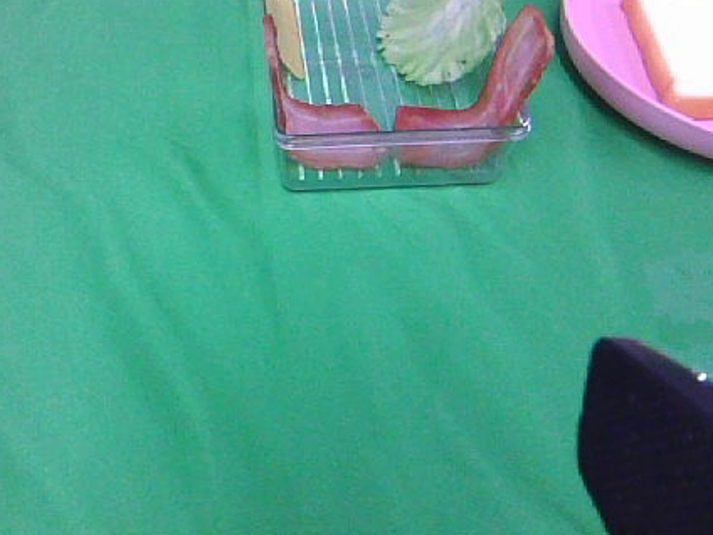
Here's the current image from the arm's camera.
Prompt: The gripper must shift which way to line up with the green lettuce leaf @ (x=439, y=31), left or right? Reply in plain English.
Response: With respect to the fingers, the green lettuce leaf @ (x=439, y=31) is located on the right.

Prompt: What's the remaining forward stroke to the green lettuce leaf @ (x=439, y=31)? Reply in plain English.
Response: The axial distance from the jaws to the green lettuce leaf @ (x=439, y=31) is 39.5 cm.

